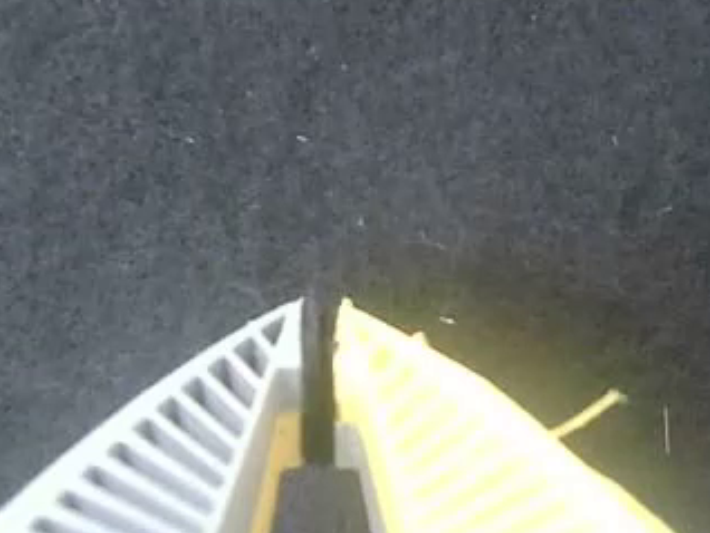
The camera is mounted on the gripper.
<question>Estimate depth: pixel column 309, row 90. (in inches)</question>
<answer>The camera is 5.7 inches from pixel column 309, row 90.</answer>
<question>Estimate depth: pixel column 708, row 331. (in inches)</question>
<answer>The camera is 5.4 inches from pixel column 708, row 331.</answer>
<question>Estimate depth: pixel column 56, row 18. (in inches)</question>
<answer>The camera is 5.8 inches from pixel column 56, row 18.</answer>
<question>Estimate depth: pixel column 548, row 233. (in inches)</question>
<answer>The camera is 5.5 inches from pixel column 548, row 233.</answer>
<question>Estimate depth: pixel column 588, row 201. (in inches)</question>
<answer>The camera is 5.5 inches from pixel column 588, row 201.</answer>
